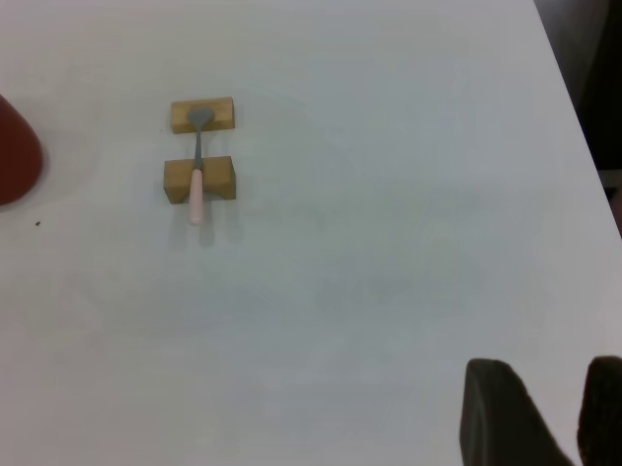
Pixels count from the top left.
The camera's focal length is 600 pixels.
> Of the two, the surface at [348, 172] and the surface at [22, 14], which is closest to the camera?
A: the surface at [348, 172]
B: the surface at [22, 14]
A
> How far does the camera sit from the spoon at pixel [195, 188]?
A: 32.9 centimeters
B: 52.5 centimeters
B
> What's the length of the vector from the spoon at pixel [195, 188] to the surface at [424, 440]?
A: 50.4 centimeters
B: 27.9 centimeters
B
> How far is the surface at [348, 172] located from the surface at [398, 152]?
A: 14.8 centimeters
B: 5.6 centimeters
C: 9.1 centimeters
B
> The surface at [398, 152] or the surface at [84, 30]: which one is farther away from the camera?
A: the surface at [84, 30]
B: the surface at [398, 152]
A
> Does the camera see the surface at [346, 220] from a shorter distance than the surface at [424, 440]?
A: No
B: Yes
A
